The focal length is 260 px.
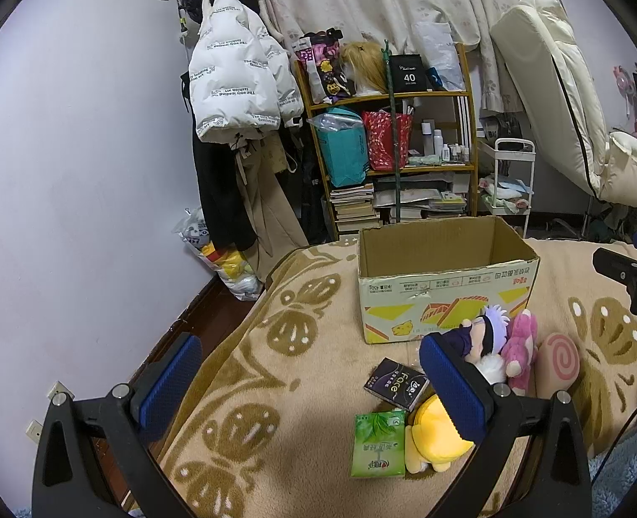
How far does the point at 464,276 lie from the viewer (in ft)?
0.860

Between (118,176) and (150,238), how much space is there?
0.981ft

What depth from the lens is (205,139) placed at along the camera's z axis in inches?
25.90

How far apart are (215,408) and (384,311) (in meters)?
0.273

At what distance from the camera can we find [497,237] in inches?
14.28

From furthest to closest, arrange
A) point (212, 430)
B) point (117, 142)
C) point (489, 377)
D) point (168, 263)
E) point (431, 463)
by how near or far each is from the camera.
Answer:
point (168, 263) > point (117, 142) > point (212, 430) > point (489, 377) > point (431, 463)

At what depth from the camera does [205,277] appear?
121.7 centimetres

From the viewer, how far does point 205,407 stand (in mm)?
311

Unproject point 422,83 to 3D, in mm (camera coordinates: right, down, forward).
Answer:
(418, -697, 795)

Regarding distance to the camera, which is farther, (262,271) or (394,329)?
(262,271)

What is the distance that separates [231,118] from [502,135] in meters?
0.942

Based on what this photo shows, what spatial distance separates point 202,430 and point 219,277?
1.095 metres

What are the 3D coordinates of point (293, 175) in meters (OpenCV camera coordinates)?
(-0.116, -0.387, 1.151)

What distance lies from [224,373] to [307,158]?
1037 millimetres

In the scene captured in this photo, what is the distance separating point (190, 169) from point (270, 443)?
1.177 meters

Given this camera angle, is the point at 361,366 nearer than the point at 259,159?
Yes

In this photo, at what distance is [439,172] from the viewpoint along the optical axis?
101.6cm

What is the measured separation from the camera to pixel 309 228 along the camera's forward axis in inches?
48.65

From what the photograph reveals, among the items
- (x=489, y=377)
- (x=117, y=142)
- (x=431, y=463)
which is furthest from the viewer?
(x=117, y=142)

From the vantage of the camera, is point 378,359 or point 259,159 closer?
point 378,359

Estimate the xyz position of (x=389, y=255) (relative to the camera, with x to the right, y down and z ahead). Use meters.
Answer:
(0.118, -0.007, 0.421)

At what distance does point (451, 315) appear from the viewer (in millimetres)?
296

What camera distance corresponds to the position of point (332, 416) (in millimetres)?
269
